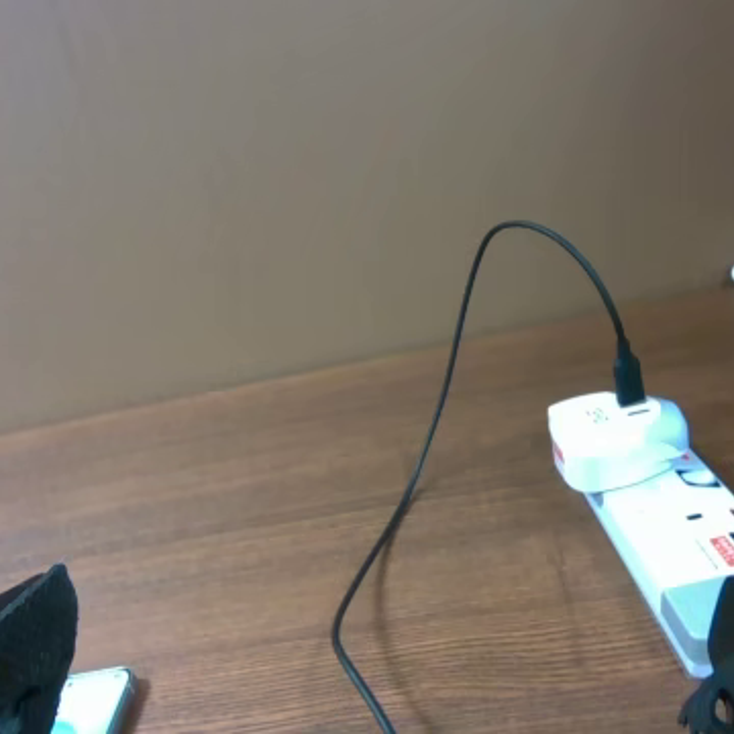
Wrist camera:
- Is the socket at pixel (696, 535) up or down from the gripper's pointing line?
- down
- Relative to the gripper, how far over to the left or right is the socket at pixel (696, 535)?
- right 14.3 cm
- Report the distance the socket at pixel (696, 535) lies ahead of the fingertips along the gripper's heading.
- approximately 18.0 cm
